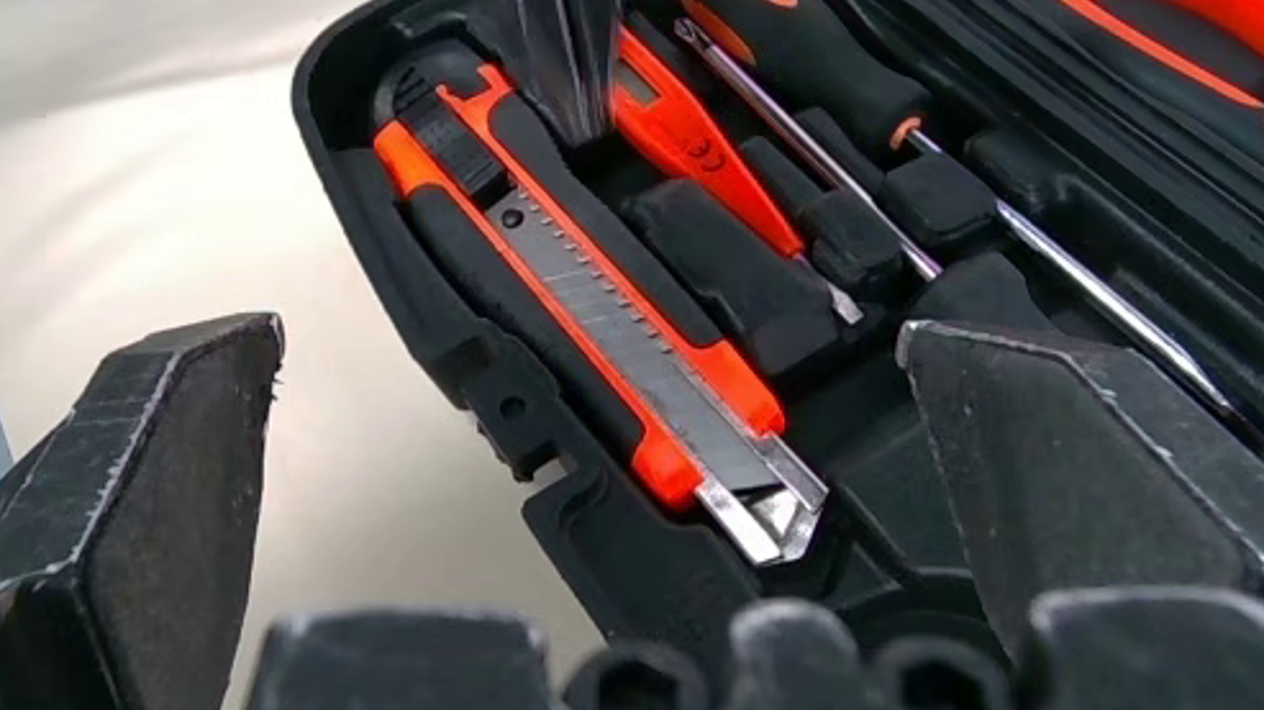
Question: Tell me how wide the orange-and-black utility knife is.
Answer: 31 mm.

Question: What's the length of the vector from the small all-orange screwdriver at (680, 132) to the black-and-orange-handled screwdriver at (808, 44)?
A: 39 mm
B: 21 mm
Answer: A

Question: Which one is closer to the lens, the black-and-orange-handled screwdriver at (808, 44) or the orange-and-black utility knife, in this image?
A: the black-and-orange-handled screwdriver
B: the orange-and-black utility knife
Answer: B

